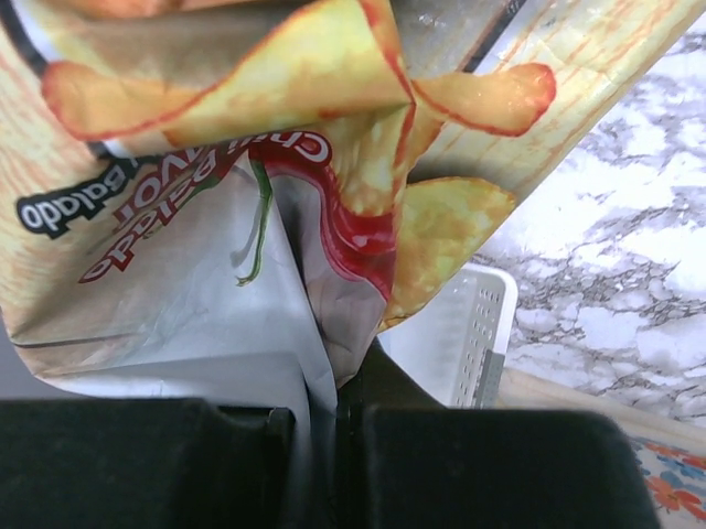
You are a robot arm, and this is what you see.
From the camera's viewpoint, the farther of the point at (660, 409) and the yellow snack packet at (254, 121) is the point at (660, 409).
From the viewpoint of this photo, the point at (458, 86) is 7.5 centimetres away.
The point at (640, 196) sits 40.3 centimetres from the camera.
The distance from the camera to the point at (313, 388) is 8.3 centimetres.
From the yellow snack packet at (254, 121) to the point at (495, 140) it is 4.6 centimetres.
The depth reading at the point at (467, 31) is 7.2 centimetres.
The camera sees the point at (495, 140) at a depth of 7.9 centimetres.
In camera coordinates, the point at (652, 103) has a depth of 39.9 centimetres.
